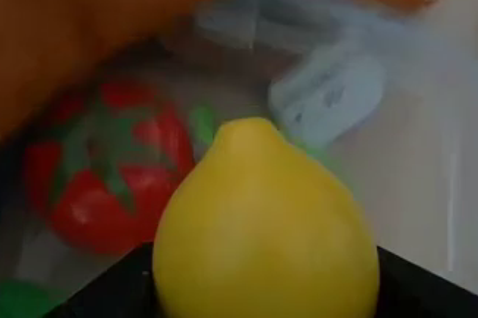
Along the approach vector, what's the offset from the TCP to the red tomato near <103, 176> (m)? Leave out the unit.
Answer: 0.034
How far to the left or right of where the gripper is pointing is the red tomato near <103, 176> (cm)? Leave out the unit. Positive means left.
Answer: 4.3
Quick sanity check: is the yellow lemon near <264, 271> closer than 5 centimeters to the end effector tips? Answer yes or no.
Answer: Yes.
